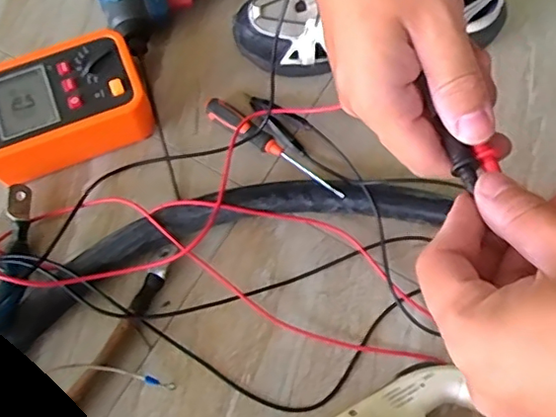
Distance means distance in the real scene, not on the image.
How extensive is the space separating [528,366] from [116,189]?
44.9 centimetres

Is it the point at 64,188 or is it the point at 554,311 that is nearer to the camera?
the point at 554,311

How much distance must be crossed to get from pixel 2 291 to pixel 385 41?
40.2cm

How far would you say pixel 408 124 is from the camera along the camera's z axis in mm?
259

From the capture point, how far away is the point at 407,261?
1.759 feet

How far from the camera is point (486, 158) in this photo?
0.260 meters

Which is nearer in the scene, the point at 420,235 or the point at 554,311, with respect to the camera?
the point at 554,311

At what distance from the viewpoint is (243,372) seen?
504 mm

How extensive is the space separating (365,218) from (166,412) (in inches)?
9.87

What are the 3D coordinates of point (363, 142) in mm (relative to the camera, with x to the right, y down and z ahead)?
(87, -67, 577)

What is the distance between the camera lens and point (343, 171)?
0.572 meters

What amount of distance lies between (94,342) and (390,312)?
0.887ft

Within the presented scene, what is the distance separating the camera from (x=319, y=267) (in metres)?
0.534

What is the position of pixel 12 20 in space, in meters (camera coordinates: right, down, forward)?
(-0.302, -0.214, 0.637)

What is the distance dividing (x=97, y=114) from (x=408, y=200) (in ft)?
0.978

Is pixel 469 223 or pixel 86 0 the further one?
pixel 86 0

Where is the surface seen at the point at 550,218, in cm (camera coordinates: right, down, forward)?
(10.3, 0.4, 21.7)

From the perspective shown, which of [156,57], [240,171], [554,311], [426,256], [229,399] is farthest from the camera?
[156,57]

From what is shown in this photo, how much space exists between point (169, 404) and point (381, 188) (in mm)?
268

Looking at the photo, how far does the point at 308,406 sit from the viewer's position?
0.492 metres

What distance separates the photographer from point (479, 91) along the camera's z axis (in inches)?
9.94

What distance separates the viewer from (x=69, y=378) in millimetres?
501

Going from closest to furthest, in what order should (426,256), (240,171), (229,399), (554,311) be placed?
(554,311) < (426,256) < (229,399) < (240,171)
